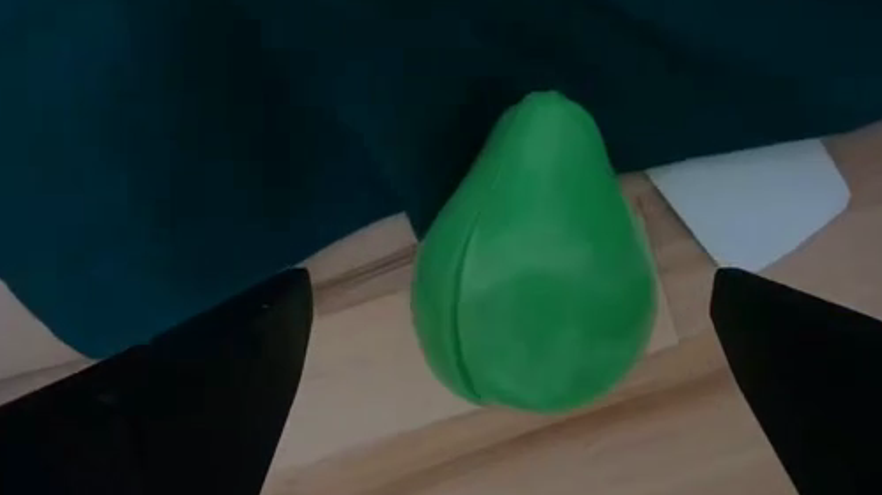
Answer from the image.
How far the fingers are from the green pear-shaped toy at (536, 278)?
It's 0.8 centimetres.
